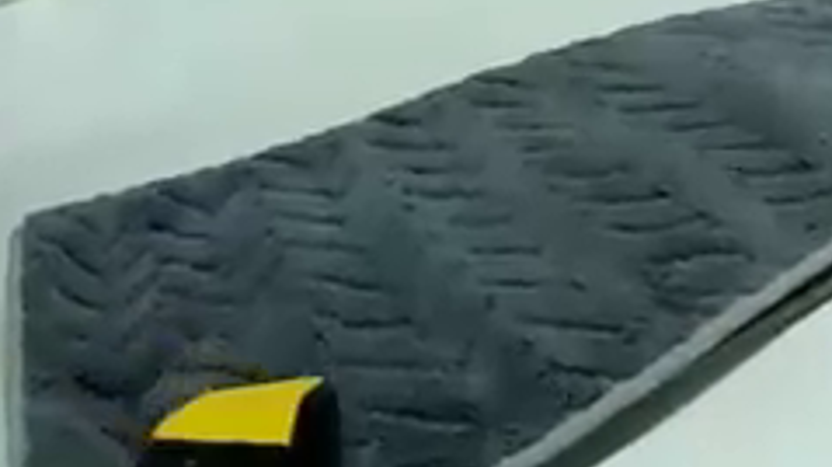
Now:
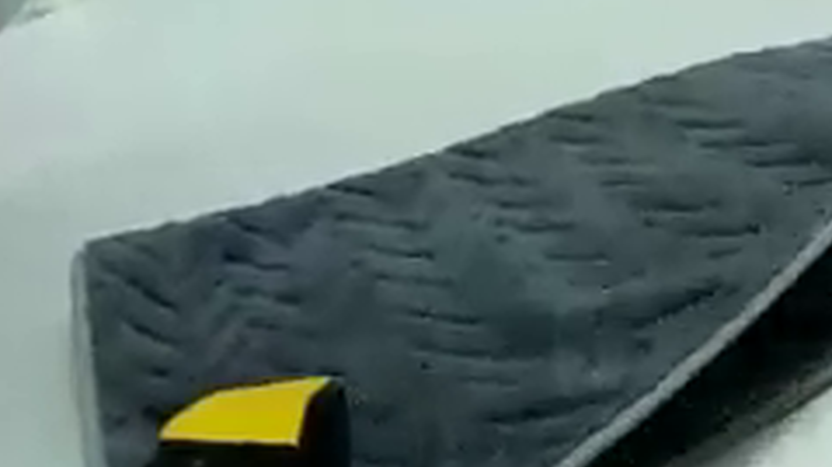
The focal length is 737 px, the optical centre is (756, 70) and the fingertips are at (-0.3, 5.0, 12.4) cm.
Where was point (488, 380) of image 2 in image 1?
[386, 347]
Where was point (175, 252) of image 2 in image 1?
[107, 222]
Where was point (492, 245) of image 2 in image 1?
[400, 212]
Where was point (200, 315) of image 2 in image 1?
[121, 282]
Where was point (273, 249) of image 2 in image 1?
[198, 218]
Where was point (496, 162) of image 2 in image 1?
[420, 128]
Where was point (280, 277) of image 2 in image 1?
[199, 245]
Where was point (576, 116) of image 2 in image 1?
[500, 80]
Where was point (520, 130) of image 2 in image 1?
[442, 96]
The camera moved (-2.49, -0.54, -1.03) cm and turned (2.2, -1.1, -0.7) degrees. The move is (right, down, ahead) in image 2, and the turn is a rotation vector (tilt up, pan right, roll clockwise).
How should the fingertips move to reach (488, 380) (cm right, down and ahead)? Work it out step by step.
In image 1: (386, 347)
Lens distortion: too large to triangulate
Estimated depth ≈ 18.4 cm
Right of the camera ≈ -7.5 cm
Down from the camera ≈ 8.7 cm
Offset = (right, down, depth) − fingertips = (-7.5, 8.7, 18.4) − (-0.3, 5.0, 12.4) = (-7.2, 3.7, 6.0) cm
Between the fingers? no
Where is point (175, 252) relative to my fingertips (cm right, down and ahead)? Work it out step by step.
In image 1: (107, 222)
Lens distortion: too large to triangulate
Estimated depth ≈ 19.9 cm
Right of the camera ≈ -21.0 cm
Down from the camera ≈ 6.6 cm
Offset = (right, down, depth) − fingertips = (-21.0, 6.6, 19.9) − (-0.3, 5.0, 12.4) = (-20.7, 1.6, 7.5) cm
Between the fingers? no
